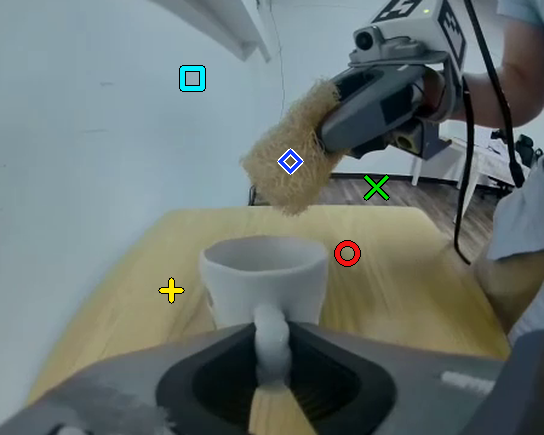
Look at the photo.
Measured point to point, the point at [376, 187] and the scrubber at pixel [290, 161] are 208.4 centimetres apart.
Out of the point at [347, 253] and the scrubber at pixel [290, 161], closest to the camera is the scrubber at pixel [290, 161].
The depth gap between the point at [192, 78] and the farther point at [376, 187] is 131.1 centimetres.
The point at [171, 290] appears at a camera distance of 22.6 centimetres.
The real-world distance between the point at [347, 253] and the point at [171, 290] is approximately 25.6 centimetres.
